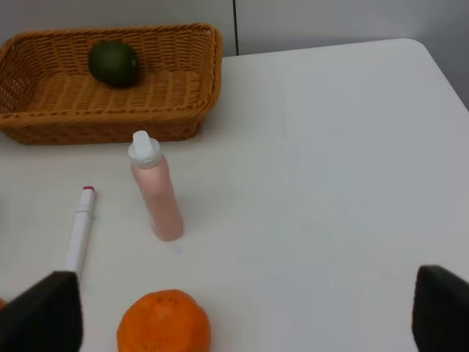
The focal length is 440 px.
Please say if the pink bottle is on the left or right of the tool. -> The pink bottle lies to the gripper's left.
Compute the distance along the gripper's forward axis from the finger tips to the tangerine. In cm, please. -> To be level with the tangerine, the gripper must still advance 17.3 centimeters.
How far should the fingers shift up or down, in the wrist frame, to be in line with the tangerine (cm)? -> In the tool frame, the up-or-down offset from the tool line to the tangerine is 15.6 centimeters down.
The tangerine: left or right of the hand? -> The tangerine lies to the gripper's left.
